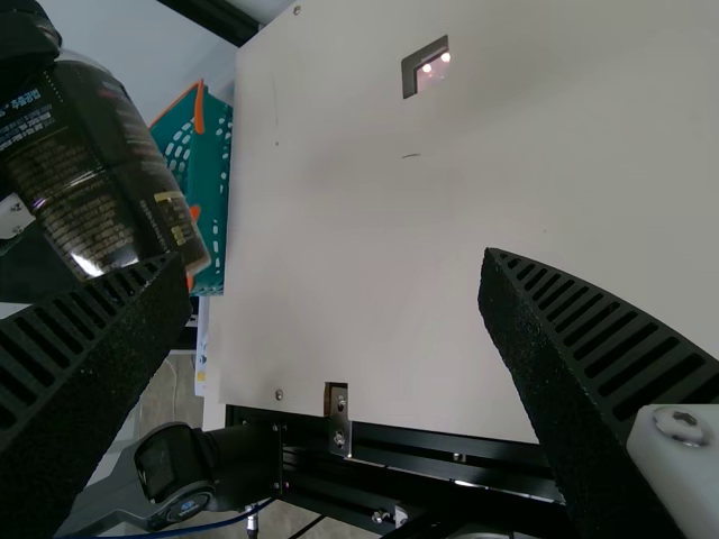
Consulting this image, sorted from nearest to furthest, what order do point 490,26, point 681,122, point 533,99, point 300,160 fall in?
point 681,122, point 533,99, point 490,26, point 300,160

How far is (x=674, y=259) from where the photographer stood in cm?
30.7

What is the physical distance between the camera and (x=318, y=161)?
0.585 meters

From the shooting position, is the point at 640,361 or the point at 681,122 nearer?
the point at 640,361

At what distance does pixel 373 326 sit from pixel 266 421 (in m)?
0.228

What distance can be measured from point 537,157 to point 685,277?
149 mm

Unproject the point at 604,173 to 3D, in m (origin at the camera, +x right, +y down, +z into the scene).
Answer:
(0.192, -0.075, 0.344)

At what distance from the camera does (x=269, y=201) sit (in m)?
0.652

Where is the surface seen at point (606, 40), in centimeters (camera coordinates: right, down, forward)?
(20.0, -18.6, 35.5)

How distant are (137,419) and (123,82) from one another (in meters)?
2.219

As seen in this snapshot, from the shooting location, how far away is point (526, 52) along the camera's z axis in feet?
1.318

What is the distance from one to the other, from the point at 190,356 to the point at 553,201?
7.058 feet

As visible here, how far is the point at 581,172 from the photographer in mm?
356

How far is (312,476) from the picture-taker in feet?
1.755

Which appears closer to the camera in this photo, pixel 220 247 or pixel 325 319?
pixel 325 319

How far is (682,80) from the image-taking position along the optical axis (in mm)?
316

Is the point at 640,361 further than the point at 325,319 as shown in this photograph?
No

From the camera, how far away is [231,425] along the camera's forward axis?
64.3 cm

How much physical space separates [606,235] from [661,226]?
36 mm

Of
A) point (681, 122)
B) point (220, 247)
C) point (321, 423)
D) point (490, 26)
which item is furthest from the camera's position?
point (220, 247)

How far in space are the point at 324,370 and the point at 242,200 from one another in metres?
0.325

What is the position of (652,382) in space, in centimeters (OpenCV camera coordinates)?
(4.6, 1.8, 6.9)

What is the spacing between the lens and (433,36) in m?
0.479
